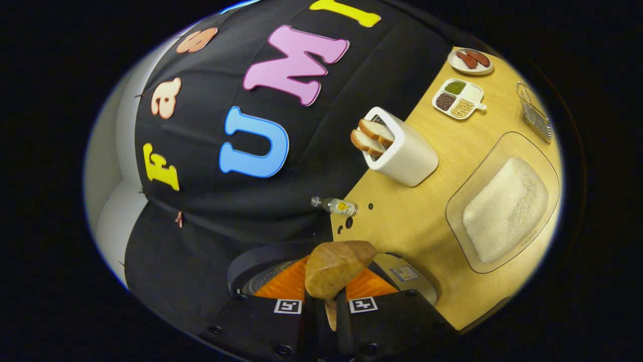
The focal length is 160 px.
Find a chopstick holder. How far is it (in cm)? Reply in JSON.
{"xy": [407, 156], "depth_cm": 30.7}
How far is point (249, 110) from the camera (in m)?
0.464
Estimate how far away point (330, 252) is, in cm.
8.7
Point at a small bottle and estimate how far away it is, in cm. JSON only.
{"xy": [334, 205], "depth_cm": 60.6}
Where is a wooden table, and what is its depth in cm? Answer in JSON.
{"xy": [402, 221], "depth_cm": 42.0}
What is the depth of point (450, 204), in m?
0.284
